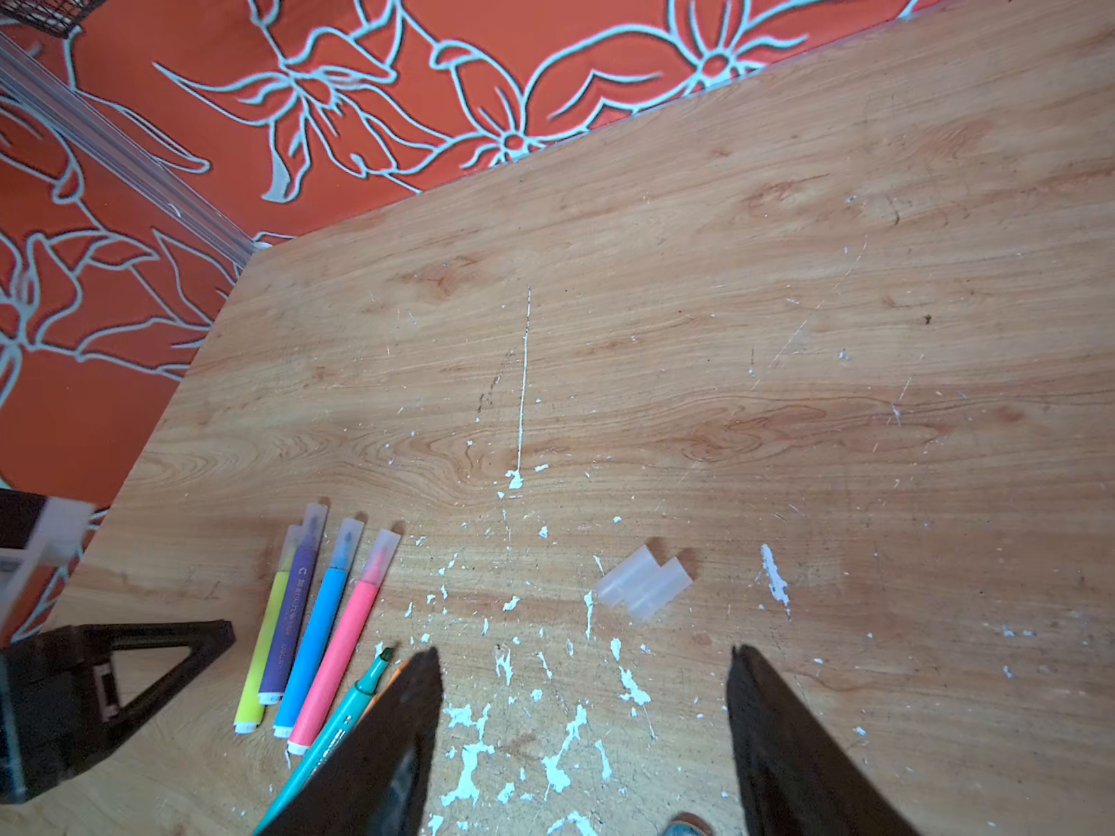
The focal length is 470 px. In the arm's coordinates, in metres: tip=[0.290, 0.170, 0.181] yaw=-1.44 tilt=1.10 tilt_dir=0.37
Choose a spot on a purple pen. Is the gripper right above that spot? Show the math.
Purple pen: pixel (315, 517)
Spot straight below the gripper: (732, 703)
Gap right in the image ≈ -0.307 m
Gap up in the image ≈ 0.129 m
Image right, in the arm's axes = (cos(yaw), sin(yaw)) = (cos(-1.44), sin(-1.44)) = (0.130, -0.991)
Image up, in the arm's axes = (-sin(yaw), cos(yaw)) = (0.991, 0.130)
Move = gap right × image right + gap up × image up = -0.307 × (0.130, -0.991) + 0.129 × (0.991, 0.130) = (0.088, 0.321) m
Goal = tip + move = (0.290, 0.170) + (0.088, 0.321) = (0.378, 0.491) m
Distance to move = √(0.088² + 0.321²) = 0.333 m
Lined up (within 0.02 m)? 0.333 ≥ 0.02, so no
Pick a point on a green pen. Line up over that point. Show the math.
Green pen: pixel (357, 694)
Spot straight below the gripper: (732, 703)
Gap right in the image ≈ -0.224 m
Gap up in the image ≈ 0.009 m
Image right, in the arm's axes = (cos(yaw), sin(yaw)) = (cos(-1.44), sin(-1.44)) = (0.130, -0.991)
Image up, in the arm's axes = (-sin(yaw), cos(yaw)) = (0.991, 0.130)
Move = gap right × image right + gap up × image up = -0.224 × (0.130, -0.991) + 0.009 × (0.991, 0.130) = (-0.020, 0.223) m
Goal = tip + move = (0.290, 0.170) + (-0.020, 0.223) = (0.270, 0.393) m
Distance to move = √((-0.020)² + 0.223²) = 0.224 m
Lined up before the move (within 0.02 m)? 0.224 ≥ 0.02, so no
